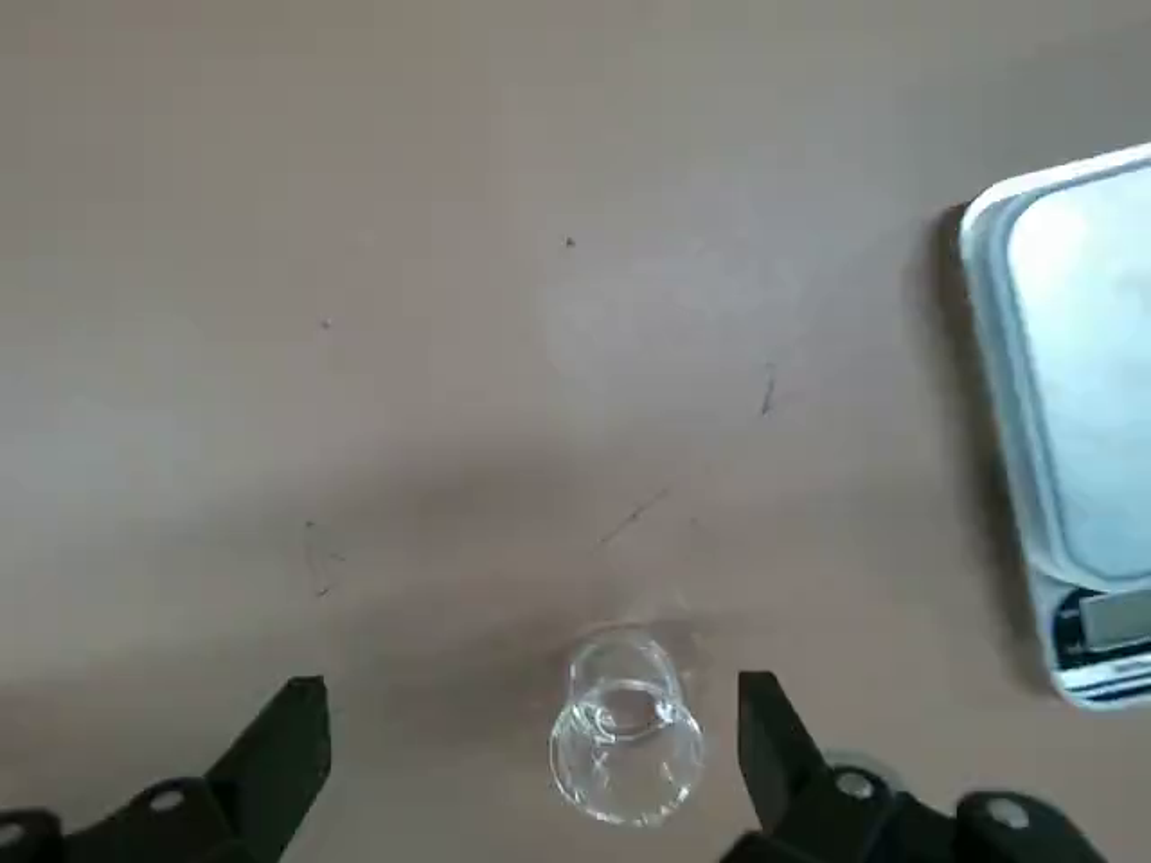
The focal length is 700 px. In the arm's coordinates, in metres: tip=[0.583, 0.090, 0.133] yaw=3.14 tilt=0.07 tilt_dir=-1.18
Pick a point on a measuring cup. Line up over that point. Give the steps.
Measuring cup: pixel (624, 743)
Where the gripper would land: (566, 553)
Error right in the picture ~ 0.023 m
Error up in the picture ~ -0.079 m
Picture right, in the arm's axes = (cos(yaw), sin(yaw)) = (cos(3.14), sin(3.14)) = (-1.000, 0.002)
Picture up, in the arm's axes = (-sin(yaw), cos(yaw)) = (-0.002, -1.000)
Move = error right * picture right + error up * picture up = 0.023 * (-1.000, 0.002) + (-0.079) * (-0.002, -1.000) = (-0.023, 0.079) m
New position = tip + move = (0.583, 0.090) + (-0.023, 0.079) = (0.560, 0.169) m
Length of the move = sqrt((-0.023)**2 + 0.079**2) = 0.082 m
Lined up before the move (within 0.02 m)? 0.082 >= 0.02, so no
